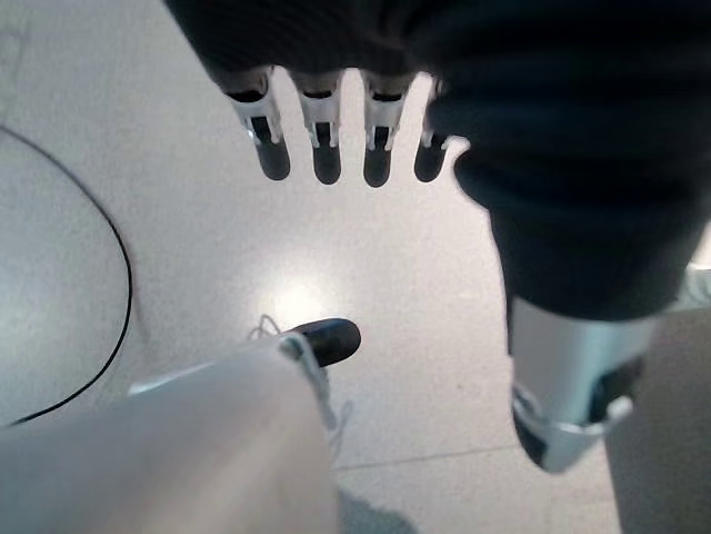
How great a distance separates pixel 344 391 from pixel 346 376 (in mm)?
22

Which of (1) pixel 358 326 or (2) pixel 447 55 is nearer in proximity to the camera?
(2) pixel 447 55

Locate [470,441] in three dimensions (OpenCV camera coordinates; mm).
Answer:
(173, 248, 558)

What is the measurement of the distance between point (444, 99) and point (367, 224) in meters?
0.56

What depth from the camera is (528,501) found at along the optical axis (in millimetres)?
550

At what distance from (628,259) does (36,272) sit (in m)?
0.69

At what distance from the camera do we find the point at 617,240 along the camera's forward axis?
62mm

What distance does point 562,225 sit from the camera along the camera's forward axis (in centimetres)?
6.4

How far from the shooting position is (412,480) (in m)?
0.52

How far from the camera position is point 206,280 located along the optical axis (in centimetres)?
54.4

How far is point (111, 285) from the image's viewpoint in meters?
0.52

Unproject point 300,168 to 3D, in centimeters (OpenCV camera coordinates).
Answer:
(-11.5, -21.7, 63.0)

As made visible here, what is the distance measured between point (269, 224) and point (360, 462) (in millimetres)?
408

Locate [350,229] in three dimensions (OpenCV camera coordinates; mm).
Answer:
(-23, -104, 616)

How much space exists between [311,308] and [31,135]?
532 mm

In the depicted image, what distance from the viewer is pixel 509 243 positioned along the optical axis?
0.244 ft

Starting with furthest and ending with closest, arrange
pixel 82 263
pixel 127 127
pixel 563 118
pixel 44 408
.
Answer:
pixel 127 127 > pixel 82 263 > pixel 44 408 > pixel 563 118

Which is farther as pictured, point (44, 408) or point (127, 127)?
point (127, 127)

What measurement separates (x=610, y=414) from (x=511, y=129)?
2.98 inches

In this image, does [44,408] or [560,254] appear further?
[44,408]

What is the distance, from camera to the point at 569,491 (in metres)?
0.57

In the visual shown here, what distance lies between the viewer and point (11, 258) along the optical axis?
501mm

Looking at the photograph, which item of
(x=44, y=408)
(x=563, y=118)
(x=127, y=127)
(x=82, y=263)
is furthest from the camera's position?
(x=127, y=127)
